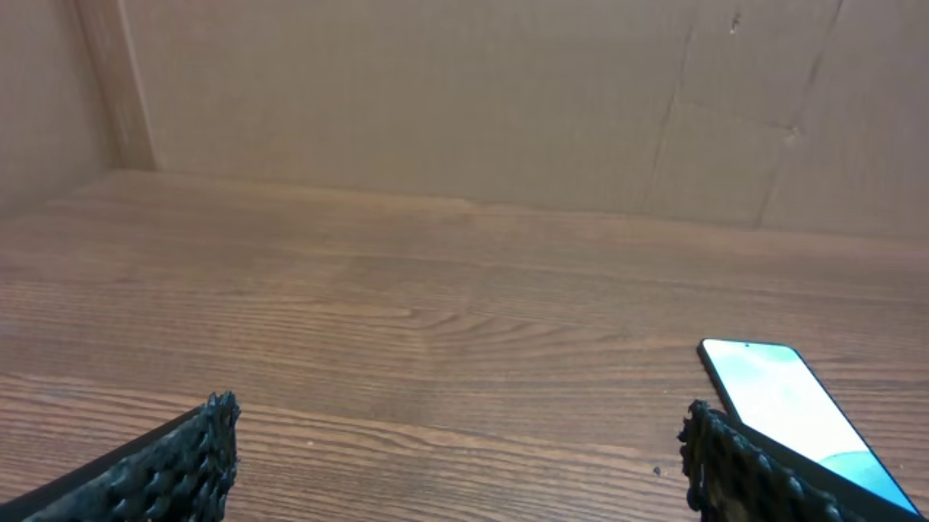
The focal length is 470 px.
Which way to the phone at pixel (775,398) from the tool tip, left or right?
=> Going by the photo, right.
After going 0.4 m forward, am I still short of the phone at pixel (775,398)?
=> No
